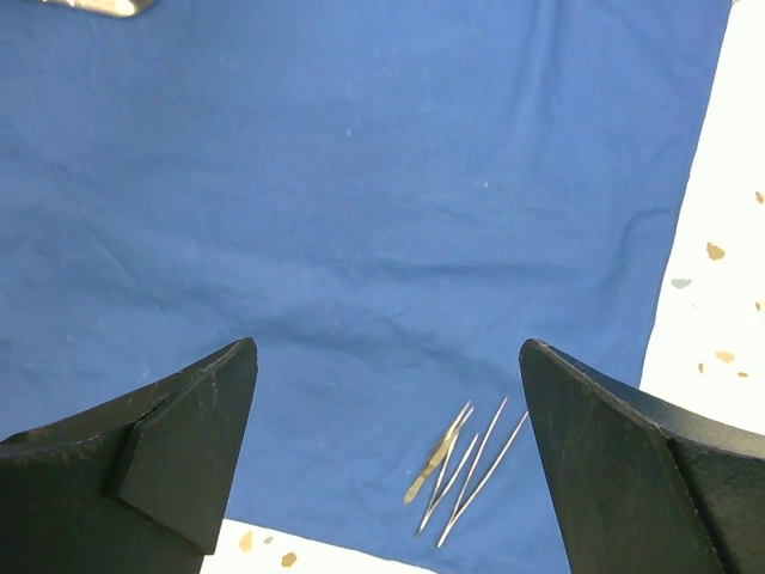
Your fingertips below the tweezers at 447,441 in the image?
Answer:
no
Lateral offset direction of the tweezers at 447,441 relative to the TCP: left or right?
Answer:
right
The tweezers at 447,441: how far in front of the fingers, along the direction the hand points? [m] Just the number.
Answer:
0.073
